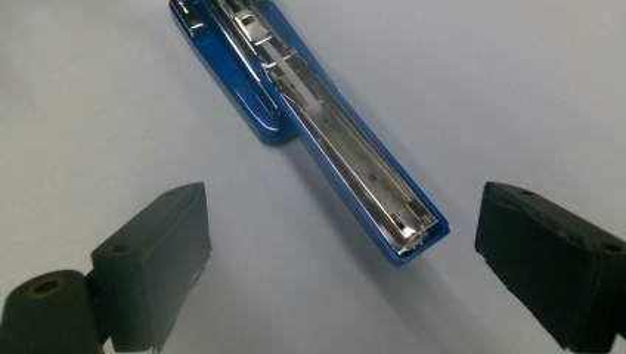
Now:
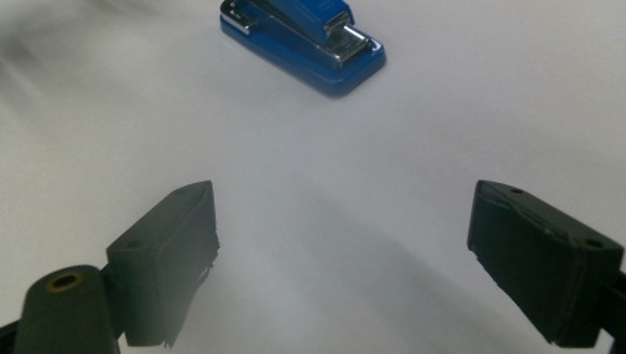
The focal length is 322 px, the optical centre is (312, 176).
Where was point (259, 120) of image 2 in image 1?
[182, 157]
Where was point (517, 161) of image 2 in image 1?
[441, 279]
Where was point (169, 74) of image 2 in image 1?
[98, 67]
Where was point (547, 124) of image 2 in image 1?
hidden
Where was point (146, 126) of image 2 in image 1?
[59, 134]
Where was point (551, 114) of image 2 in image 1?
hidden
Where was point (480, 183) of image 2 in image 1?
on the gripper
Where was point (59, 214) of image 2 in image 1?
out of view
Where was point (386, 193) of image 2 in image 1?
[291, 287]
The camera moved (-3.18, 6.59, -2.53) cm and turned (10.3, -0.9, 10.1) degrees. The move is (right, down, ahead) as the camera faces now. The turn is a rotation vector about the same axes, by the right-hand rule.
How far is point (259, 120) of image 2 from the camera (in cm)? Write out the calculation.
In image 1: (182, 157)
Lens distortion: small
Without the rotation = (182, 157) rotated by (-10.3, 0.9, -10.1) degrees = (190, 238)
Disparity in y = 238 − 120 = 118 px
Pixels from centre = 238 − 176 = 62 px
Depth = (focal length × move down − pixels from centre × move ahead) / disparity = (322 × 6.59 − 62 × (-2.53)) / 118 = (2121.98 − (-156.86)) / 118 = 2278.84 / 118 = 19.3 cm
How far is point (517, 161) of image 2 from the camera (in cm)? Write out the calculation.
In image 1: (441, 279)
Lens distortion: small
Without the rotation = (441, 279) rotated by (-10.3, 0.9, -10.1) degrees = (479, 321)
Disparity in y = 321 − 161 = 160 px
Pixels from centre = 321 − 176 = 145 px
Depth = (focal length × move down − pixels from centre × move ahead) / disparity = (322 × 6.59 − 145 × (-2.53)) / 160 = (2121.98 − (-366.85)) / 160 = 2488.83 / 160 = 15.6 cm
